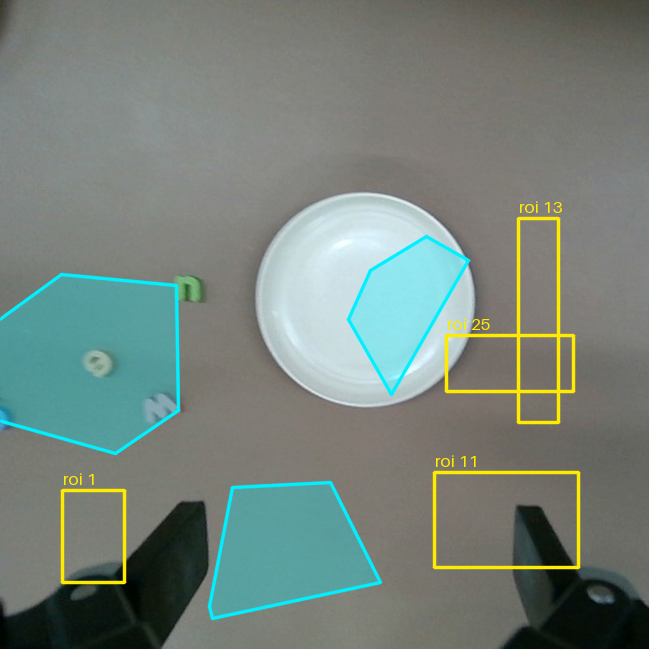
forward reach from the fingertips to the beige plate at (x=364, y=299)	344 mm
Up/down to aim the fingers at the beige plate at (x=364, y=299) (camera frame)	up
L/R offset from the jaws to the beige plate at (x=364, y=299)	left by 19 mm
